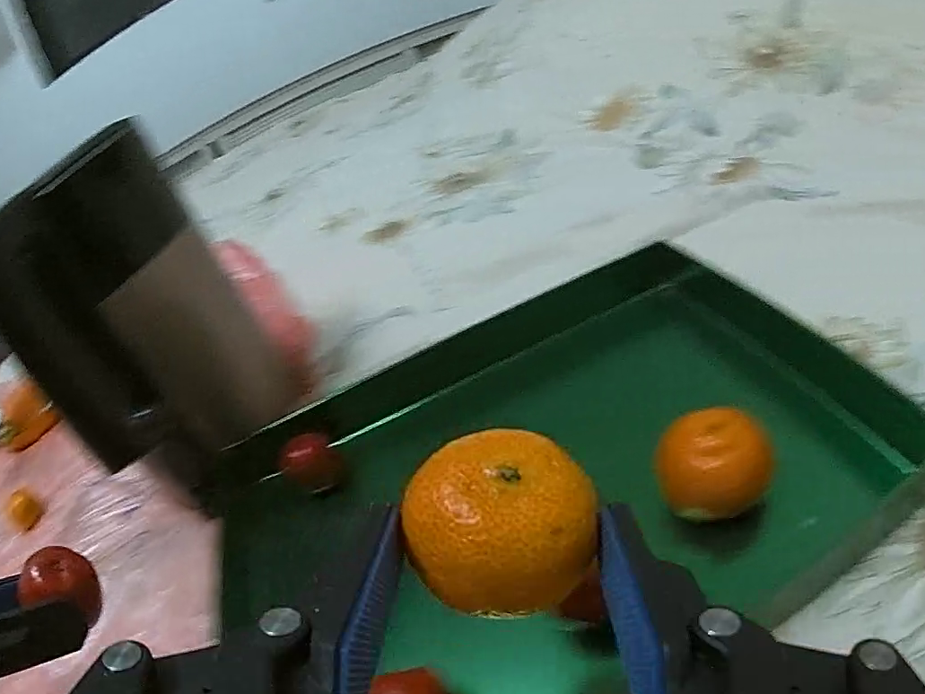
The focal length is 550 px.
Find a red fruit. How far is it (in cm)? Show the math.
Position in the image: (307, 457)
Edge pixels: (286, 442), (342, 481)
Apparent span = sqrt((342 - 286)^2 + (481 - 442)^2) = 68 px
Real span: about 3.7 cm
Distance from the camera = focal length * real span / apparent span = 550 * 3.7 / 68 = 29.9 cm
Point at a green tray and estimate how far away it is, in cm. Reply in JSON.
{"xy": [596, 364], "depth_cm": 30.2}
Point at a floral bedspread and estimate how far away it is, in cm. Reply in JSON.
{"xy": [750, 72], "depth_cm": 47.2}
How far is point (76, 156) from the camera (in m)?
0.207
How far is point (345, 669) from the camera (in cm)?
7.0
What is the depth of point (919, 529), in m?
0.164
